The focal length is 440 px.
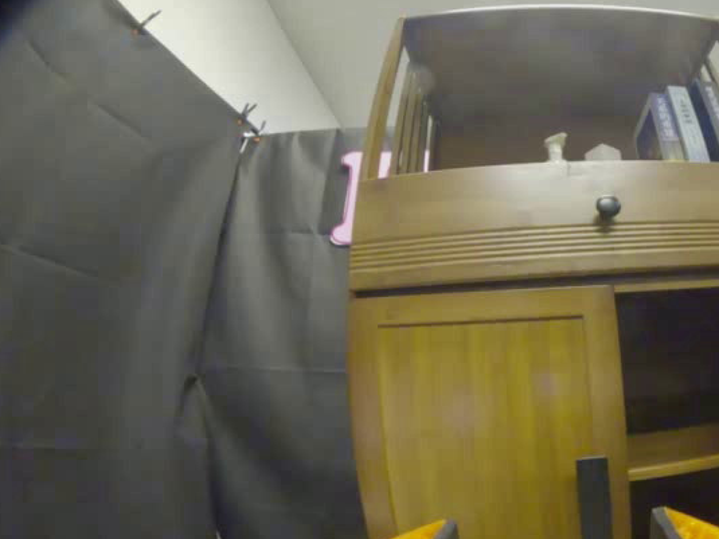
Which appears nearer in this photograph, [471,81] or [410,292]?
[410,292]

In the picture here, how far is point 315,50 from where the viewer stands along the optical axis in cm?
284.5

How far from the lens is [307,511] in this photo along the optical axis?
1.04 m

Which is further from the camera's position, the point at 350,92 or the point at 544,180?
the point at 350,92

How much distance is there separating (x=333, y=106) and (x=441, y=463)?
139.63 inches

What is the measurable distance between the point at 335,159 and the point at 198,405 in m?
0.99

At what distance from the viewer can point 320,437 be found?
110.8 cm

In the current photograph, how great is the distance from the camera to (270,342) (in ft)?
4.04

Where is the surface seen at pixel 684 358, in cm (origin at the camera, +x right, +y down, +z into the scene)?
(58.3, 18.6, 60.3)

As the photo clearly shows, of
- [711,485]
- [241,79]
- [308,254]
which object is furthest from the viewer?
[241,79]

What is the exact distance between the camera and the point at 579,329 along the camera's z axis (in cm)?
40.9

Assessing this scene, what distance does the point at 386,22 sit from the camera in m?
2.48

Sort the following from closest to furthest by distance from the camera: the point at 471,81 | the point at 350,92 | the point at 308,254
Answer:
the point at 471,81 < the point at 308,254 < the point at 350,92

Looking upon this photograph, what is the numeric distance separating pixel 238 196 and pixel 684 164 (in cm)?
133.9

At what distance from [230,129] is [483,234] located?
135.5 centimetres

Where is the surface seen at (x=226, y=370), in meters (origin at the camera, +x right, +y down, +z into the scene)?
(-0.413, 0.308, 1.203)

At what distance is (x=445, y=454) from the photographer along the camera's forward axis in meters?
0.42

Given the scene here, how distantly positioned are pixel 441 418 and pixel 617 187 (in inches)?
14.65

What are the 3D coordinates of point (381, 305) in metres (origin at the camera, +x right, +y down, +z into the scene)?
(0.024, 0.047, 0.498)

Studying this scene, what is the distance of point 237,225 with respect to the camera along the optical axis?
140.5 centimetres

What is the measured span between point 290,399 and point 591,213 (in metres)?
0.98

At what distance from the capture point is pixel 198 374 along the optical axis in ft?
3.87
